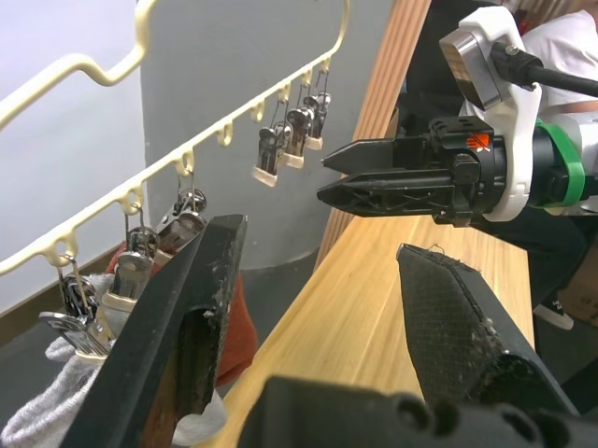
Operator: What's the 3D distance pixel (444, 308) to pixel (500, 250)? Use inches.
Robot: approximately 22 in
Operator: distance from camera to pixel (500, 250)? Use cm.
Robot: approximately 56 cm
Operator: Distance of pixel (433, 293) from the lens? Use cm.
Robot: approximately 8 cm
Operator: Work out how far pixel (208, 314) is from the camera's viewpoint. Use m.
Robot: approximately 0.06 m
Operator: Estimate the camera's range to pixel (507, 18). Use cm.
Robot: approximately 17 cm
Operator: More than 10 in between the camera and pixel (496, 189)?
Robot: nope
